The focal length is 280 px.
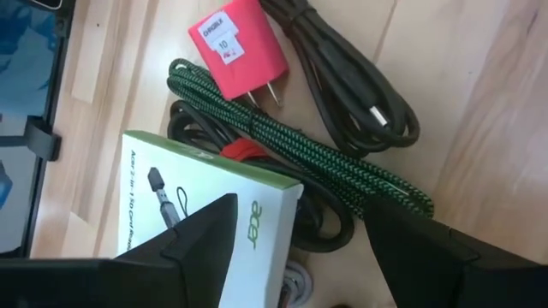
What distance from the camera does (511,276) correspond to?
47 millimetres

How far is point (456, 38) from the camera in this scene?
0.411ft

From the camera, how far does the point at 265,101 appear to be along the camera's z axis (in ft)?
0.54

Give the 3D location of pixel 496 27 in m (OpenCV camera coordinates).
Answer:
(0.095, -0.055, 0.119)

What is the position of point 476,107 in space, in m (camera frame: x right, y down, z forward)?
(0.089, -0.021, 0.122)

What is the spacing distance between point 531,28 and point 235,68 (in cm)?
12.7

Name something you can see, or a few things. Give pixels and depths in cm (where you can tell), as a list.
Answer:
- black cable (351,63)
- red charger (238,48): 12.9 cm
- white box (224,184): 12.2 cm
- green braided cable (300,141)

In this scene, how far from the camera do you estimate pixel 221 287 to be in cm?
8.7

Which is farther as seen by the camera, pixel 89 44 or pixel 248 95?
pixel 89 44

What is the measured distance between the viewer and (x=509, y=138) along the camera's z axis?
0.12 m

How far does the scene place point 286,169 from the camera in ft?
0.47

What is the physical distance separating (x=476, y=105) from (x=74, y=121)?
0.30 m

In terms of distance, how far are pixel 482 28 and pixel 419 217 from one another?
0.317 ft

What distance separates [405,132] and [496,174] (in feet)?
0.14

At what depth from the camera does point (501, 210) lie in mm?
118

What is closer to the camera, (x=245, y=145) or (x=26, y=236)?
(x=245, y=145)

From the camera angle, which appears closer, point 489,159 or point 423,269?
point 423,269

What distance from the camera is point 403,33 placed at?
135mm
